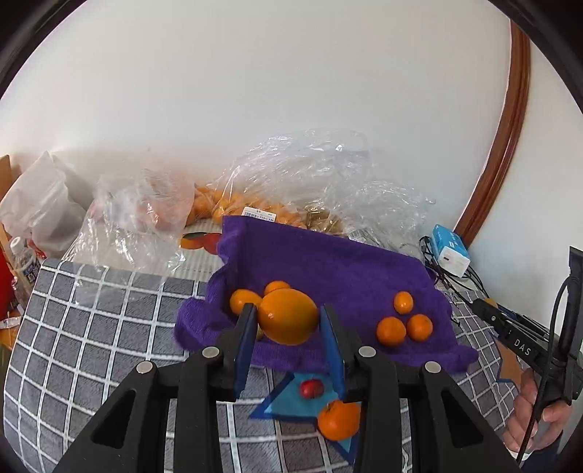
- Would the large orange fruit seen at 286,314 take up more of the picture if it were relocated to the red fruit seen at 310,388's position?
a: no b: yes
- a
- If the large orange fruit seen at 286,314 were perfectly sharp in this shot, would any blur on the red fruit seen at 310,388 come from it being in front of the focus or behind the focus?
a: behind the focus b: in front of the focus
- a
